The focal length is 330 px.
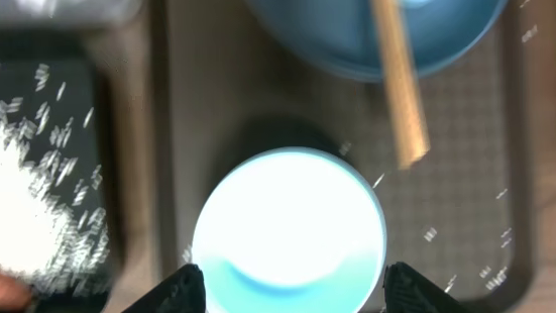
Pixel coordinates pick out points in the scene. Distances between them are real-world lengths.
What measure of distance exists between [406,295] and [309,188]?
15.2cm

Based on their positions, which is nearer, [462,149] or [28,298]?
[28,298]

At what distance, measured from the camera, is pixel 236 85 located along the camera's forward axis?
0.25 metres

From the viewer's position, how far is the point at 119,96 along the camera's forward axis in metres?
0.24

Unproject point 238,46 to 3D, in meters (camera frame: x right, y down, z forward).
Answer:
(-0.030, -0.084, 0.254)

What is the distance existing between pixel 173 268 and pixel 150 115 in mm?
113

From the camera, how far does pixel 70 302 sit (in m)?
0.23

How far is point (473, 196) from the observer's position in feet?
0.87

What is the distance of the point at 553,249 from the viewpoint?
0.898 feet

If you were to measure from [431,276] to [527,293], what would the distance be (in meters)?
0.08

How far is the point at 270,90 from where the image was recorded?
255 mm

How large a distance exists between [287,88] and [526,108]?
211 mm

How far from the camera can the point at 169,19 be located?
250 millimetres

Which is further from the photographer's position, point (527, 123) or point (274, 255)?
point (527, 123)

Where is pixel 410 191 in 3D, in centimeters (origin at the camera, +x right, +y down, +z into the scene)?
(10.7, 2.8, 26.1)

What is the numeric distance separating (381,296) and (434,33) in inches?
8.28

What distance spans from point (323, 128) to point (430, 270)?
0.475 feet

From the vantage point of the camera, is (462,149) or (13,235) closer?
(13,235)

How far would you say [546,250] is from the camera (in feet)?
0.90

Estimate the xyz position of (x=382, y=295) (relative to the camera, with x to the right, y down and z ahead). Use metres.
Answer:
(0.084, 0.111, 0.254)

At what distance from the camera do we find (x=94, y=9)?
226 millimetres
